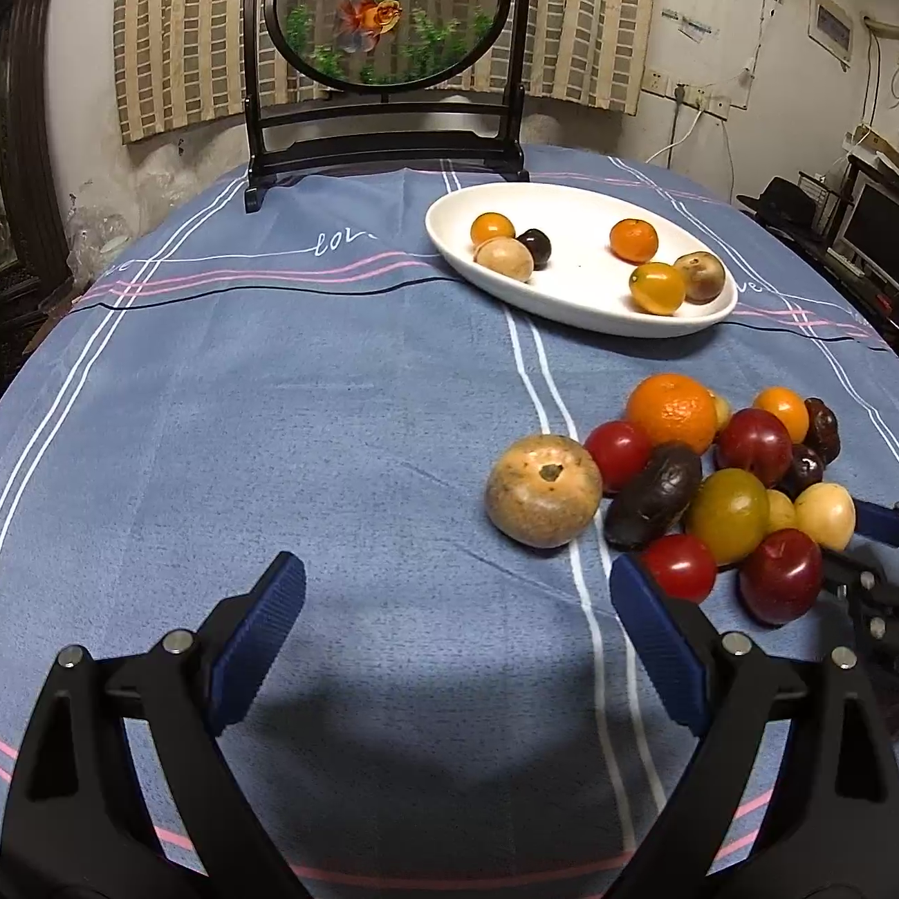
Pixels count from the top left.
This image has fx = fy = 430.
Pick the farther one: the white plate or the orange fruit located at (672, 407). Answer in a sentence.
In terms of distance to the camera, between the white plate and the orange fruit located at (672, 407) the larger belongs to the white plate.
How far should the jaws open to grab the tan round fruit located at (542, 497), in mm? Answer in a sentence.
The width of the tan round fruit located at (542, 497) is 41 millimeters.
